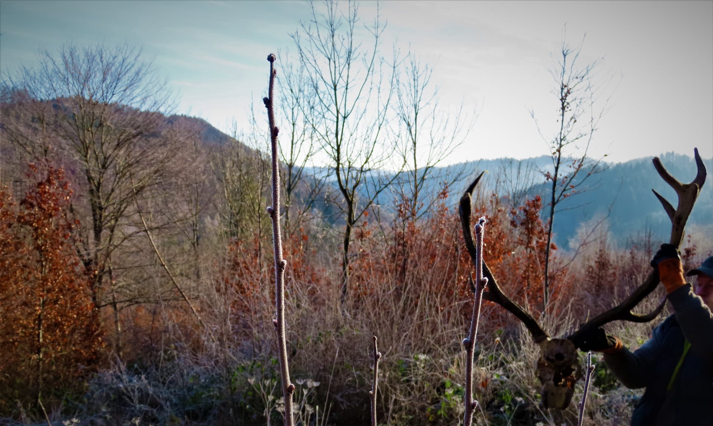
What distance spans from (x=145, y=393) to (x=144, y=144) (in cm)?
1425

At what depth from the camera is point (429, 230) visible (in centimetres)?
909

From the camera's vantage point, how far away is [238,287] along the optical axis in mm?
7855

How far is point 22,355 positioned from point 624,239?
60.3 m

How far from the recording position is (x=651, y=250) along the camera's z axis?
24.3 metres

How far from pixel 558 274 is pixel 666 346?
1206cm

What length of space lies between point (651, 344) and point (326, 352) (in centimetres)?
305

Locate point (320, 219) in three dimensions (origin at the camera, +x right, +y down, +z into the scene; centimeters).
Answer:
(-117, 20, 1318)

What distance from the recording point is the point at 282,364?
0.61 meters

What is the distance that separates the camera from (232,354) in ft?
17.7

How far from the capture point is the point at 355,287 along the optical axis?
5883 millimetres

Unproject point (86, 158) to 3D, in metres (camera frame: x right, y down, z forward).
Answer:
(-10.06, -2.03, 15.29)

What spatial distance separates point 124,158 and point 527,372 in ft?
54.2

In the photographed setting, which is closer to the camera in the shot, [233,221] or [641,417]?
[641,417]

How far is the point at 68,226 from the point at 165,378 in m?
7.90

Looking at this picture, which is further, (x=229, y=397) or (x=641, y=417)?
(x=229, y=397)

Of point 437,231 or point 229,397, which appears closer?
point 229,397

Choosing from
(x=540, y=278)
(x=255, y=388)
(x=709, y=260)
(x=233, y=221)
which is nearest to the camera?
(x=709, y=260)

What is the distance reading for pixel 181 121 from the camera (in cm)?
2116

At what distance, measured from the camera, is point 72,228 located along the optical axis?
41.3 feet

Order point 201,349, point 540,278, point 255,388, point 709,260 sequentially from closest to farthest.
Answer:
point 709,260 < point 255,388 < point 201,349 < point 540,278

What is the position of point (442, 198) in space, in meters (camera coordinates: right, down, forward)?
(1.95, -0.32, 9.33)

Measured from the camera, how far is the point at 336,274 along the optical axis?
223 inches
